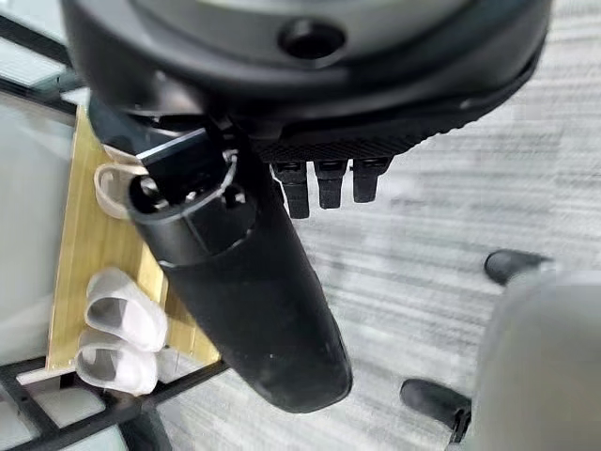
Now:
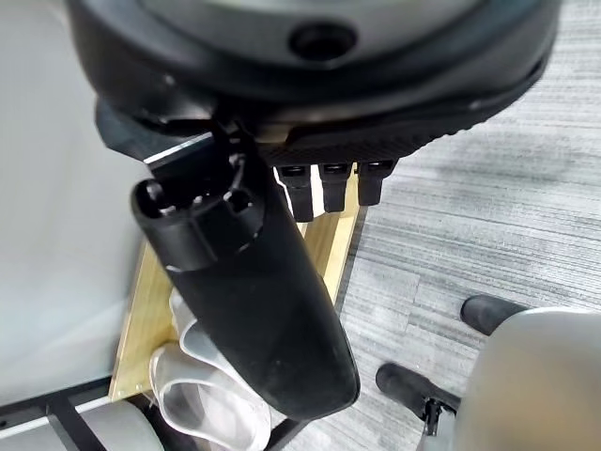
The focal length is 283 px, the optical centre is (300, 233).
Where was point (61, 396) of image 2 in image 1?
[5, 369]
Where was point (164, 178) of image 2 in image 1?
on the gripper
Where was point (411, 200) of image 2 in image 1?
hidden
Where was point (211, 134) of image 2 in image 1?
on the gripper
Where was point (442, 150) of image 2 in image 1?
hidden
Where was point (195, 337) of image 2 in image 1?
[100, 316]
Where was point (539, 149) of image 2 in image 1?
hidden
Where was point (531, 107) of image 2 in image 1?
hidden
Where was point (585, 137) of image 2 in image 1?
hidden
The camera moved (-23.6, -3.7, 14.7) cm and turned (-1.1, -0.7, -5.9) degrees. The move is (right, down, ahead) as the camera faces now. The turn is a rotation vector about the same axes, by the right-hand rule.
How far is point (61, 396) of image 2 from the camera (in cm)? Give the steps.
Same point in image 1: (5, 369)
Lens distortion: too large to triangulate
Depth ≈ 35.4 cm
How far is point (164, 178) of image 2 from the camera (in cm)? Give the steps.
Same point in image 1: it moves with the camera, so can't triangulate
Depth ≈ 6.6 cm
